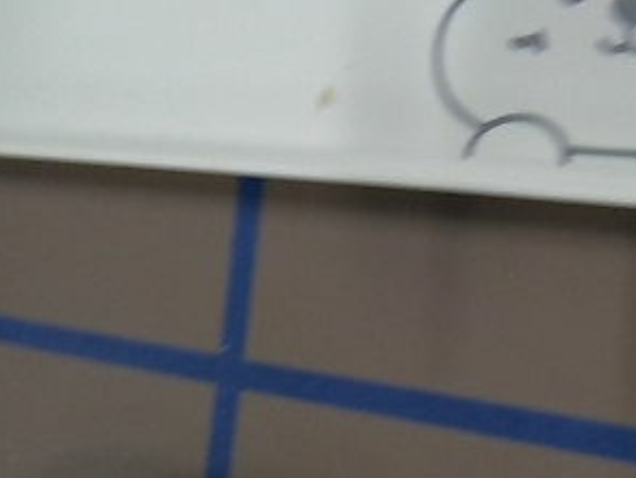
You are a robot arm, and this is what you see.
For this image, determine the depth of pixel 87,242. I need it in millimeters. About 372 mm.
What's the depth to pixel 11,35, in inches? About 15.6 in.
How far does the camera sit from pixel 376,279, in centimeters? About 31.3 cm.
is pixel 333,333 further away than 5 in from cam Yes.
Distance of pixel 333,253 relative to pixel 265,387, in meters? About 0.050 m.
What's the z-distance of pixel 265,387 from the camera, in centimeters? About 32.9 cm.
